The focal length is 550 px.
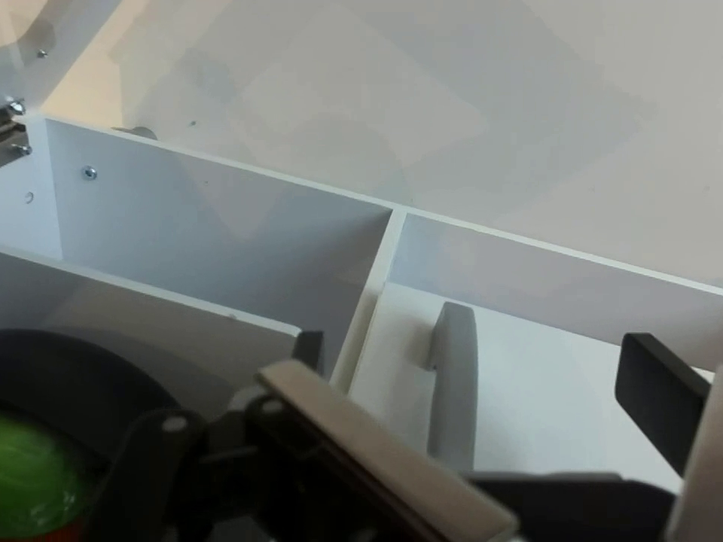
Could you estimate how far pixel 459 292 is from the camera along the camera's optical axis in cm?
37.8

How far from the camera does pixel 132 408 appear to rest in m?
0.222

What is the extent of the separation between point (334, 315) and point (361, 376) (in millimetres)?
187

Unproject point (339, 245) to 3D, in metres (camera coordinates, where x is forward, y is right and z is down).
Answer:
(0.375, -0.015, -0.017)

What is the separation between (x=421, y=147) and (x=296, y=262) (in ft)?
0.406

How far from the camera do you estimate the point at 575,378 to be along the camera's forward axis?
242 mm

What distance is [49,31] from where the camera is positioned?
0.297 m

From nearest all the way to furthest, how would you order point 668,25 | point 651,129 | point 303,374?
point 303,374 < point 668,25 < point 651,129

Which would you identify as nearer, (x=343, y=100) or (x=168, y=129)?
(x=343, y=100)

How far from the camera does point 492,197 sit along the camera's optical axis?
16.15 inches

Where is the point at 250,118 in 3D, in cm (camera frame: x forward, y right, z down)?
(41.9, -8.4, -11.5)

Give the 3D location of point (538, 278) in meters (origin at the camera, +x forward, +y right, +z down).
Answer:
(0.361, 0.116, 0.005)

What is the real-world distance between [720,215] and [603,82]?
0.424 feet

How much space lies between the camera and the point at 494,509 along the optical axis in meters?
0.072

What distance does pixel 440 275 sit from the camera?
37.3cm

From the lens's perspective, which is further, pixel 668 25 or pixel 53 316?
pixel 668 25

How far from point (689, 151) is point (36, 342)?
15.55 inches

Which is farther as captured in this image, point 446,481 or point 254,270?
point 254,270

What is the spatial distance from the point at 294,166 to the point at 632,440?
0.305m

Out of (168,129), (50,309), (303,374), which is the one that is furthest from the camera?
(168,129)

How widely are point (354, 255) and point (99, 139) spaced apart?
0.612 ft

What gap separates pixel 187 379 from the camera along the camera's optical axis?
0.855 ft

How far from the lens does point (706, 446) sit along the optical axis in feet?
0.303
